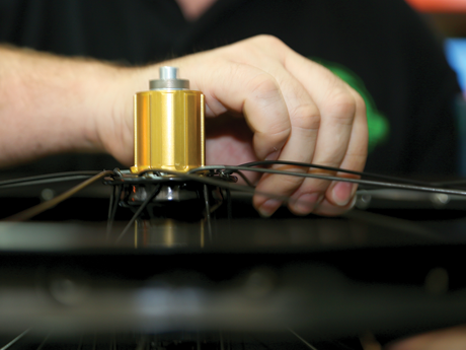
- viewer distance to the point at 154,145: 30.0 centimetres.
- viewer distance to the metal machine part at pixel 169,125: 29.9 centimetres.
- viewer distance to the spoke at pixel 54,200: 32.4 centimetres.
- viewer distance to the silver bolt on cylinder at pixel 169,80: 30.1 centimetres.
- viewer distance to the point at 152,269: 21.7 centimetres.
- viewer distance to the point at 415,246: 23.9 centimetres.
